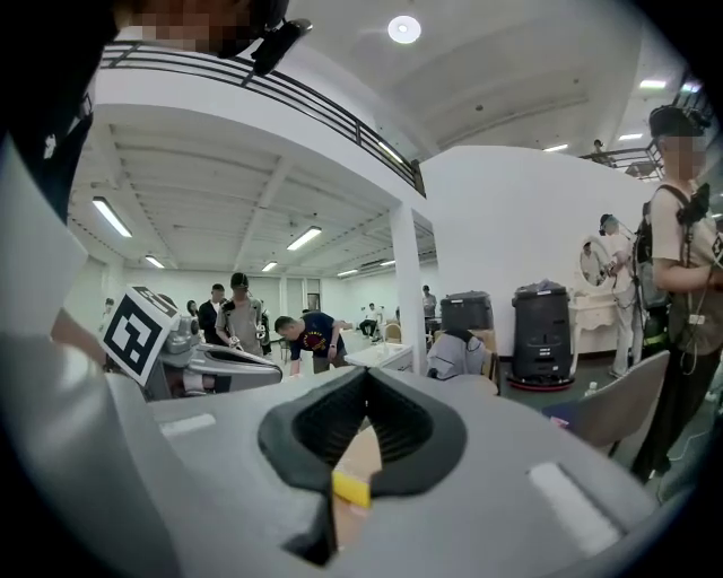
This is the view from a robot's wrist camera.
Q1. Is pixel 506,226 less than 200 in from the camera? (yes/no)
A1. Yes

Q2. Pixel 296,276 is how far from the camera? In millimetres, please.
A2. 5820

